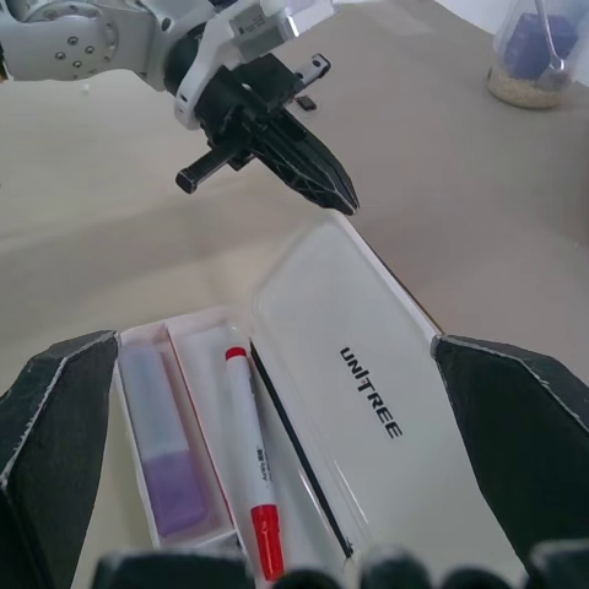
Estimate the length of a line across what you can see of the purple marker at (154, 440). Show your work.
Physical size ≈ 2.6 cm
Endpoints: (136, 445), (184, 433)
Size in the image = √((184 - 136)² + (445 - 433)²) = 49 px
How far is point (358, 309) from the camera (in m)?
0.255
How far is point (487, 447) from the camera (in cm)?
8.3
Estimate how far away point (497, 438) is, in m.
0.080
